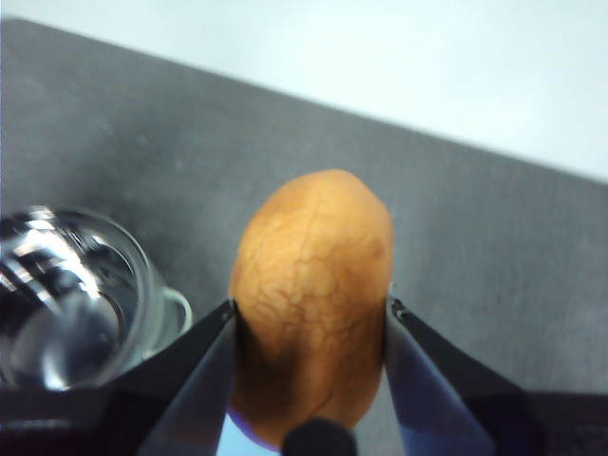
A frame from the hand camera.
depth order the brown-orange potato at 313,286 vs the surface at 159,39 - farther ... the surface at 159,39
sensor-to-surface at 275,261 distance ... 11.4 cm
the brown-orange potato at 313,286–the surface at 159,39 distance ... 81.8 cm
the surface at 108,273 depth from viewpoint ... 51.7 cm
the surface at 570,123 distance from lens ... 67.2 cm
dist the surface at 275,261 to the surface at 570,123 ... 71.6 cm
